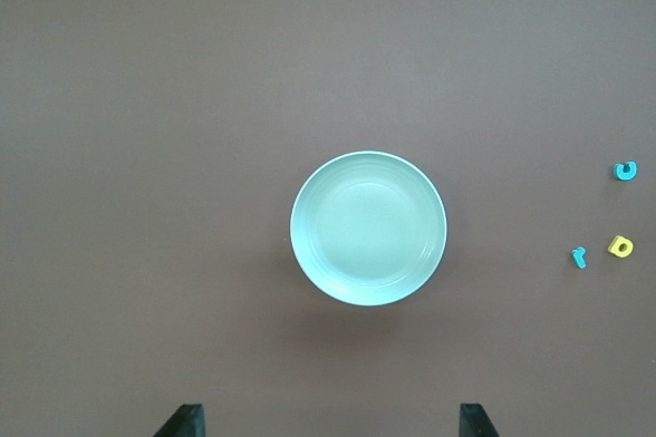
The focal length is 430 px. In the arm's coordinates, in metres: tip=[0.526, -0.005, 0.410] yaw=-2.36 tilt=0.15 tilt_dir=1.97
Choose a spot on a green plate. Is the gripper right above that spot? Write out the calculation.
Green plate: pixel (368, 222)
Where the gripper would land: (370, 225)
Gap right in the image ≈ -0.003 m
Gap up in the image ≈ 0.004 m
Image right, in the arm's axes = (cos(yaw), sin(yaw)) = (cos(-2.36), sin(-2.36)) = (-0.710, -0.704)
Image up, in the arm's axes = (-sin(yaw), cos(yaw)) = (0.704, -0.710)
Move = gap right × image right + gap up × image up = -0.003 × (-0.710, -0.704) + 0.004 × (0.704, -0.710) = (0.005, -0.001) m
New position = tip + move = (0.526, -0.005) + (0.005, -0.001) = (0.531, -0.006) m
Distance to move = √(0.005² + (-0.001)²) = 0.005 m
Lined up (within 0.02 m)? 0.005 < 0.02, so yes
